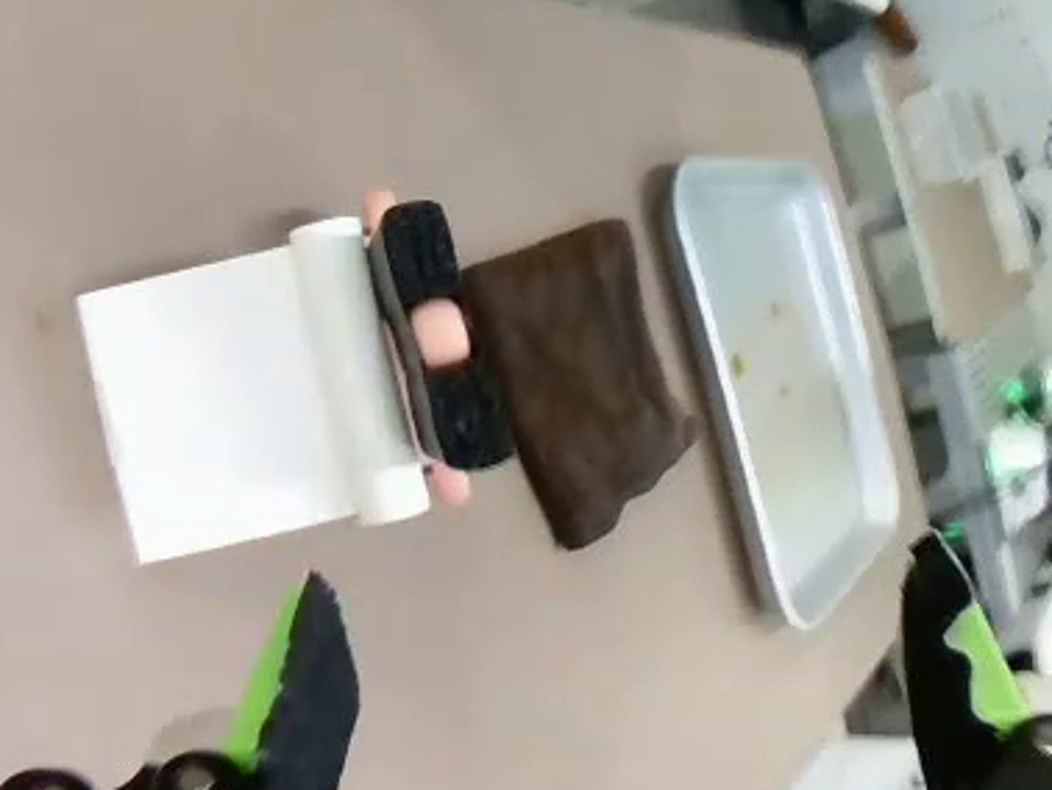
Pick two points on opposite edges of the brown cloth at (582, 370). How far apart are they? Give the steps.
Real span: about 15.7 cm
Edge pixels: (536, 246), (630, 499)
Span in the image = sqrt((630 - 536)^2 + (499 - 246)^2) = 270 px
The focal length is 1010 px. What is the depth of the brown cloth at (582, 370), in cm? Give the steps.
Depth = focal length * real span / span in the image = 1010 * 15.7 / 270 = 58.7 cm
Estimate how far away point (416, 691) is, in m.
0.434
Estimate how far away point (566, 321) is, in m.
0.582
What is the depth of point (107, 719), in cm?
31.6
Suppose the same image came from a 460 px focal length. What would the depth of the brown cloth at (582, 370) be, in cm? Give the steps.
Depth = focal length * real span / span in the image = 460 * 15.7 / 270 = 26.7 cm
